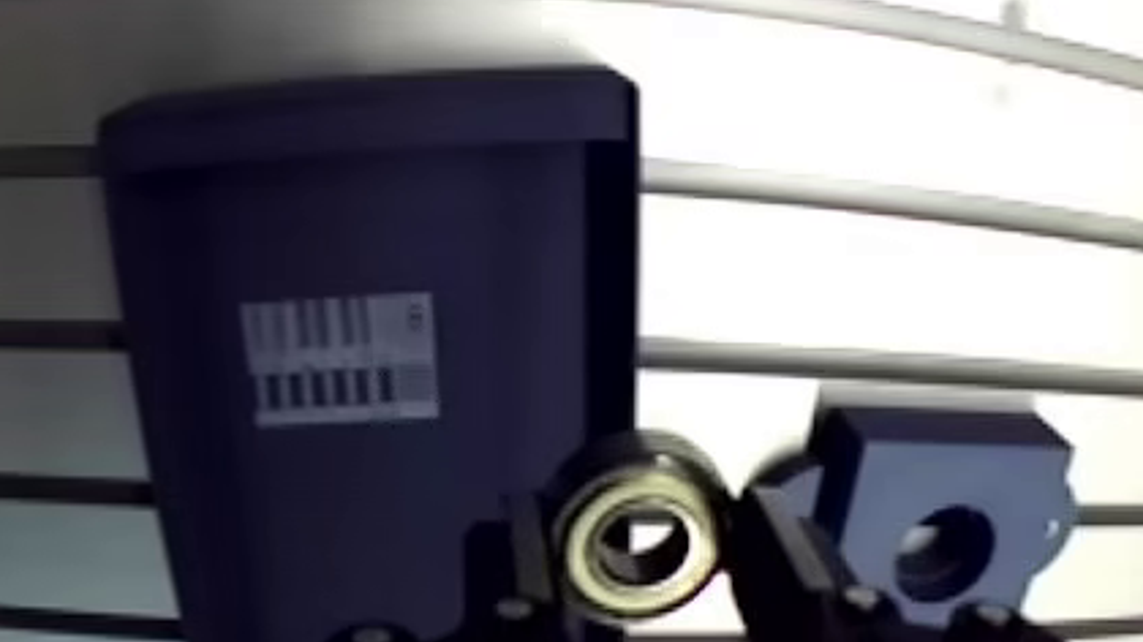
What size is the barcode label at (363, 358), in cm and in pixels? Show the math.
Actual size ≈ 5.0 cm
Endpoints: (248, 365), (433, 355)
Apparent size = √((433 - 248)² + (365 - 355)²) = 185 px
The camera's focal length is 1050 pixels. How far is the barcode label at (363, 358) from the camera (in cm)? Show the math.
Depth = focal length · actual size / apparent size = 1050 · 5.0 / 185 = 28.4 cm
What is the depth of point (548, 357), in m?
0.28
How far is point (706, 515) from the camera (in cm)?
17.4
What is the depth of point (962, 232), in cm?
27.2
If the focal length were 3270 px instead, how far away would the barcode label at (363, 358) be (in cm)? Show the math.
Depth = focal length · actual size / apparent size = 3270 · 5.0 / 185 = 88.4 cm
